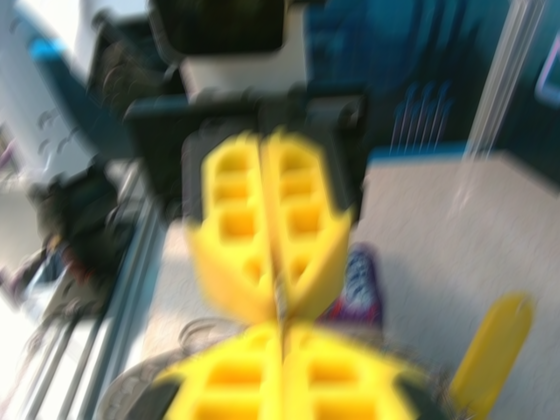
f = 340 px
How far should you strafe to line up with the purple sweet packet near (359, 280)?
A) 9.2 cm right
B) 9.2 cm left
A
